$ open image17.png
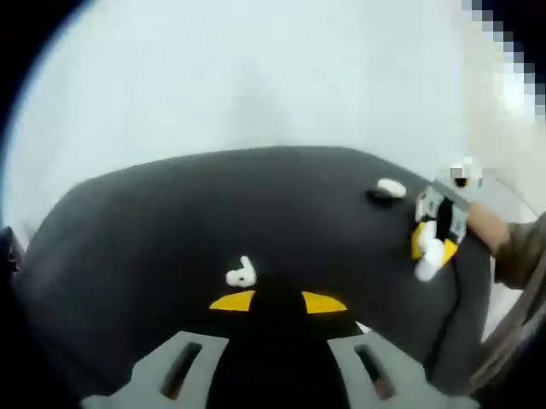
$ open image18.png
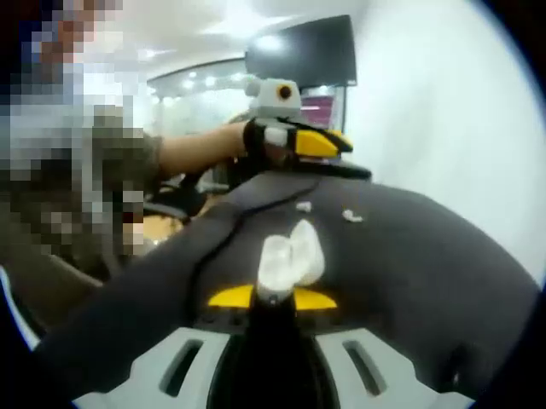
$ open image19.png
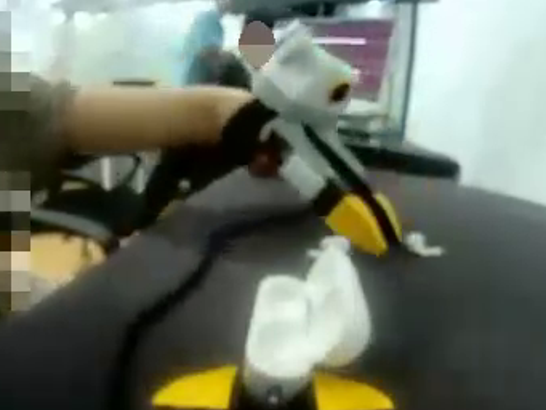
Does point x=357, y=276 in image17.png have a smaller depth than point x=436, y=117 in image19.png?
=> yes
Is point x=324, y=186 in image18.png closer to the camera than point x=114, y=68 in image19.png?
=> yes
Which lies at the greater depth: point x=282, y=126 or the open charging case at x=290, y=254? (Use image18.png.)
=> point x=282, y=126
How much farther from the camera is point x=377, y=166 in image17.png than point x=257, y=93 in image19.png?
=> 24.5 centimeters
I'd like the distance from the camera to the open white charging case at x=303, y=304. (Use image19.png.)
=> 12.2 centimeters
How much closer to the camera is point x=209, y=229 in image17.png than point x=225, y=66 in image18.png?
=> 222.3 centimeters
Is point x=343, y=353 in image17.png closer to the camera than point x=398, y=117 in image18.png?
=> yes
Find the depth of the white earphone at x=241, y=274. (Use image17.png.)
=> 14.0 centimeters
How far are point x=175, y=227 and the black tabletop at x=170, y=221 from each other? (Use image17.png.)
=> 1.4 centimeters
